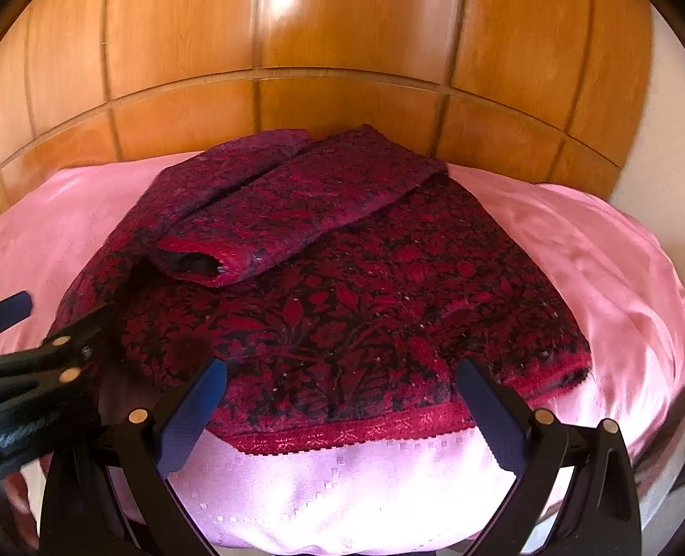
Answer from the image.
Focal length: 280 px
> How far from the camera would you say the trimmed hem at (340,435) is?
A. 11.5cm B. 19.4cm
A.
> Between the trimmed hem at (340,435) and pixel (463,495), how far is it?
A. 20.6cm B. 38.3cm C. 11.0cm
C.
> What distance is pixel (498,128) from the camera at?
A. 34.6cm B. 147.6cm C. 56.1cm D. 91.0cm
C.
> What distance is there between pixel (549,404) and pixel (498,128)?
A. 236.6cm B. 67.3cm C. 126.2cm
B.
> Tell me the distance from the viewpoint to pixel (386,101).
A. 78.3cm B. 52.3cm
B.
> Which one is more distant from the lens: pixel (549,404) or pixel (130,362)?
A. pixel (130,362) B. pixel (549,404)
B.
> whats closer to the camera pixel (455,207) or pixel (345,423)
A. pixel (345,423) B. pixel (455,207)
A.
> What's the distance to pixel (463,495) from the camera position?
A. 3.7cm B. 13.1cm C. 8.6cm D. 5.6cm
B.
